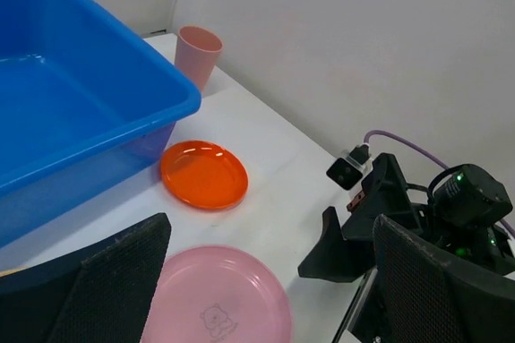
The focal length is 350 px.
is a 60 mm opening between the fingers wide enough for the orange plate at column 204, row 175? no
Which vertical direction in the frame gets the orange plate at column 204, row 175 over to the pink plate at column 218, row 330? down
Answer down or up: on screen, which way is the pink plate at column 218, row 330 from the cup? down
